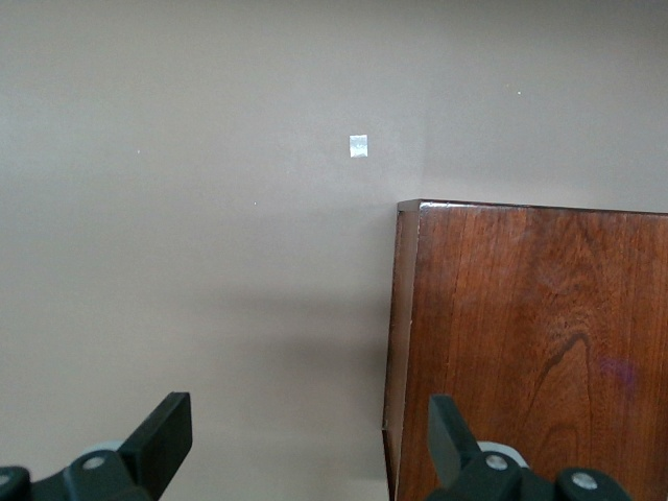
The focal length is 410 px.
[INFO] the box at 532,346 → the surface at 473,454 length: 29.6 centimetres.
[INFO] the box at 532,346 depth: 37.1 centimetres.
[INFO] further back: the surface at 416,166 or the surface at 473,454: The surface at 416,166.
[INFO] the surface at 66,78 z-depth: 56.3 centimetres.
